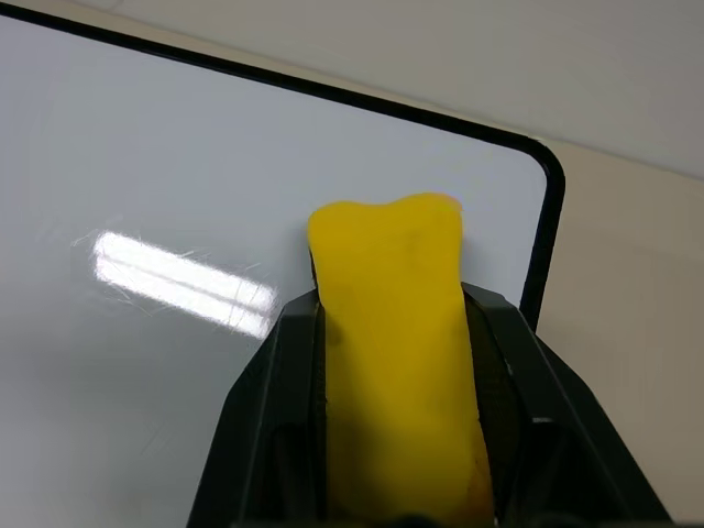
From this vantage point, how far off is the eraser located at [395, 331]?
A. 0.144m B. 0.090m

B

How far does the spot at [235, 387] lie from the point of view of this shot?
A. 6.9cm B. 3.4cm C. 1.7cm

A

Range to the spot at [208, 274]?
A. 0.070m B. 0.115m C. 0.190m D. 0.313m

B

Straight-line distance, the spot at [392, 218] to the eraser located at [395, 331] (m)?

0.027m

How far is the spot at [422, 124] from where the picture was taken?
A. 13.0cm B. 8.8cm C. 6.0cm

A

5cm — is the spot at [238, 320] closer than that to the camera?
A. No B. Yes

A

